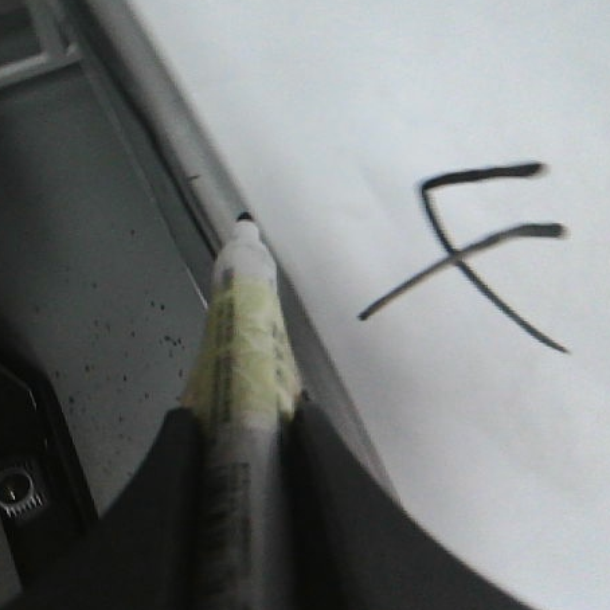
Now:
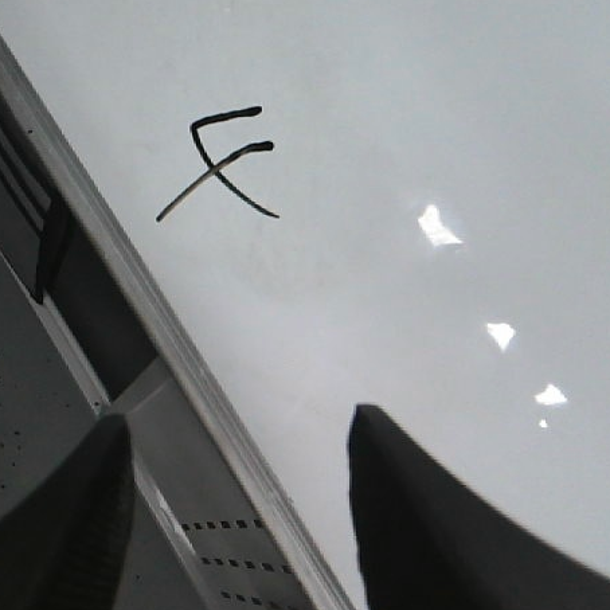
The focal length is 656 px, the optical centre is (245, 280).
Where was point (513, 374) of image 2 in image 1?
out of view
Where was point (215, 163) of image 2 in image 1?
[458, 247]
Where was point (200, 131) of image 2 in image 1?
[435, 194]
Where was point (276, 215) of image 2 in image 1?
[561, 347]
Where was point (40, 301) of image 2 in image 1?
hidden
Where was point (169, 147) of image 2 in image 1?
[384, 214]
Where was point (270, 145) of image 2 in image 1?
[559, 230]
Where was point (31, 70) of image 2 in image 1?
[202, 91]
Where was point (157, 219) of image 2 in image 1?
[361, 318]
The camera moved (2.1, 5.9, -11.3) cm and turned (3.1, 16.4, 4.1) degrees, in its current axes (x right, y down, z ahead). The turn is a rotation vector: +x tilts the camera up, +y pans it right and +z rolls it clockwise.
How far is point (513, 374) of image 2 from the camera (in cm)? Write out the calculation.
Match in image 1: out of view, so can't triangulate
Estimated depth: about 29.4 cm
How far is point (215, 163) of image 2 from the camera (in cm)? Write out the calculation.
Match in image 1: (458, 247)
Lens distortion: small
Corrected for the turn = (458, 247) rotated by (-3.1, -16.4, -4.1) degrees = (262, 276)
Parallax in y = 276 - 163 = 113 px
Pixels from centre = 276 - 280 = -4 px
Depth = (focal length * move down - pixels from centre * move ahead) / parallax = (656 * 5.9 - (-4) * (-11.3)) / 113 = (3870.4 - 45.2) / 113 = 3825.2 / 113 = 33.9 cm
